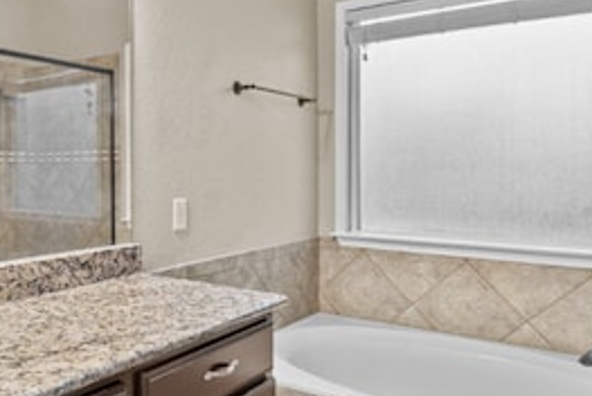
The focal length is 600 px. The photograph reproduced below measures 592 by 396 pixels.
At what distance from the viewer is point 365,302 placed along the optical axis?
10.1 ft

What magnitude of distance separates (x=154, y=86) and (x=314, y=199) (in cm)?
131

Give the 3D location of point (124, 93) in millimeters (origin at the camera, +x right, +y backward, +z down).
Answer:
(-560, -1873, -342)

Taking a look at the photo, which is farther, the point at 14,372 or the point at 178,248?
the point at 178,248

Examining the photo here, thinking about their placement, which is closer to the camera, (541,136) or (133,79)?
(133,79)

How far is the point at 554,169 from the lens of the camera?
109 inches

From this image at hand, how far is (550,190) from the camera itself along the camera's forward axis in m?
2.77

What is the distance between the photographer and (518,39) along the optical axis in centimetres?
278

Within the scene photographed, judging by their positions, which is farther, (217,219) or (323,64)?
(323,64)

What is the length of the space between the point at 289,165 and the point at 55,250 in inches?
55.7

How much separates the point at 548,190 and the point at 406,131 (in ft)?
2.03

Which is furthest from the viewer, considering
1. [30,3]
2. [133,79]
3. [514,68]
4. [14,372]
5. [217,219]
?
[514,68]

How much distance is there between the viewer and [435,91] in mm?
2938

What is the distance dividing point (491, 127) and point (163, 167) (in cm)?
152

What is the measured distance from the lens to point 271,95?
9.00 ft

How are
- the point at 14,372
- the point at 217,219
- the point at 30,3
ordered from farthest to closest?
the point at 217,219
the point at 30,3
the point at 14,372

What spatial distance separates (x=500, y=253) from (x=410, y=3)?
1173 millimetres

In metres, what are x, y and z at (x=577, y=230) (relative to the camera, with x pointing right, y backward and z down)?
(1.06, -2.73, 0.12)

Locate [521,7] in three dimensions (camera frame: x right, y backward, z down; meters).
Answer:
(0.89, -2.75, -0.80)

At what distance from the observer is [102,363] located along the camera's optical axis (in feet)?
3.58

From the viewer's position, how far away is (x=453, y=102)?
291cm

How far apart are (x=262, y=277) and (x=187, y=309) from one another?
1130mm

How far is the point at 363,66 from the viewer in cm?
307
